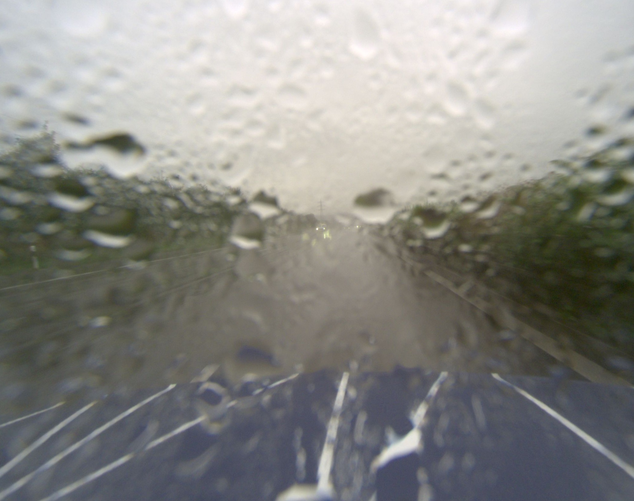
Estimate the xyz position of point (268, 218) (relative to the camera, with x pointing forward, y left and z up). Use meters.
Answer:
(69.73, 10.87, 7.82)

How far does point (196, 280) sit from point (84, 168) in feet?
79.2

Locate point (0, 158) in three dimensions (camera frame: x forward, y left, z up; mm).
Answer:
(19936, 19509, 5822)

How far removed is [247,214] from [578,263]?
54006 millimetres

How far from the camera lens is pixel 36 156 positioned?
20922 millimetres

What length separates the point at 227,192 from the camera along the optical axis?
54589 mm

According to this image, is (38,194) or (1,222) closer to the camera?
(1,222)

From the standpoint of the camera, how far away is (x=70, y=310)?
22.9 feet

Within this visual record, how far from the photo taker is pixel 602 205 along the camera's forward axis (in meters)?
3.25

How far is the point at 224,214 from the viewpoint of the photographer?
47.7 metres

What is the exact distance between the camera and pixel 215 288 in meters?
8.45

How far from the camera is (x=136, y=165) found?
27.4 m

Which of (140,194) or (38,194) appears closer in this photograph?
(38,194)

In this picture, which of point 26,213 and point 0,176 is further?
point 26,213

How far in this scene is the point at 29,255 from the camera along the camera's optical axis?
1698cm

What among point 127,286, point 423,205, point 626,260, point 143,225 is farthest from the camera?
point 143,225

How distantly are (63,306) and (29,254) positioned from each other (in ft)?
44.0

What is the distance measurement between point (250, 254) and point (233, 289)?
966cm

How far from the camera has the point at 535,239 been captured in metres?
4.48

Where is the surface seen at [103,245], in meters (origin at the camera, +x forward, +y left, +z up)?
(21.66, 14.48, 0.44)

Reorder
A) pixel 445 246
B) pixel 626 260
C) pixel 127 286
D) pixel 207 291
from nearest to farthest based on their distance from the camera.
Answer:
1. pixel 626 260
2. pixel 207 291
3. pixel 127 286
4. pixel 445 246

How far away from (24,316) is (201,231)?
28.9 meters

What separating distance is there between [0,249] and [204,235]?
19.2m
